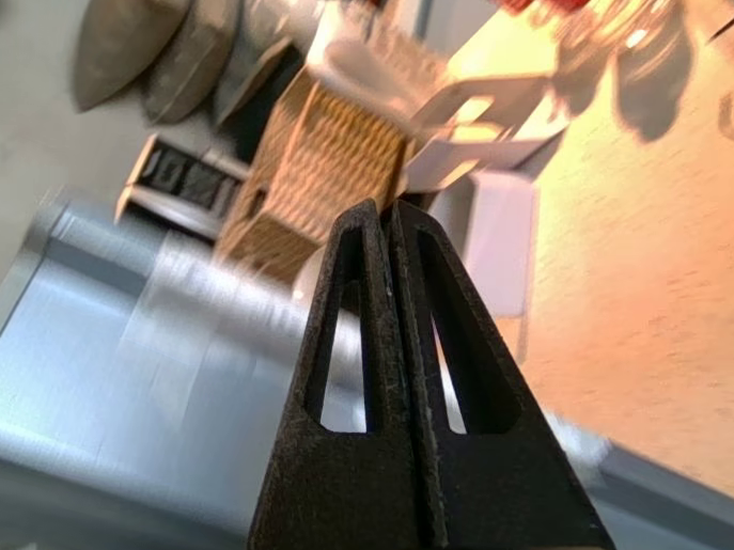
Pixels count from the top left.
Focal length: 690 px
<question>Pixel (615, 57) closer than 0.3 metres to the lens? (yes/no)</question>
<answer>no</answer>
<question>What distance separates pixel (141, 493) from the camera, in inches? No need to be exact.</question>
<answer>The depth is 6 inches.</answer>
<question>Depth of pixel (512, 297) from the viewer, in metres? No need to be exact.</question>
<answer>0.52 metres, roughly.</answer>
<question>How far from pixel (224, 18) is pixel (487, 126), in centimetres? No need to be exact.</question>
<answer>Looks like 84 centimetres.</answer>
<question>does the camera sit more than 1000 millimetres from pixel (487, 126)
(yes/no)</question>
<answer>no</answer>
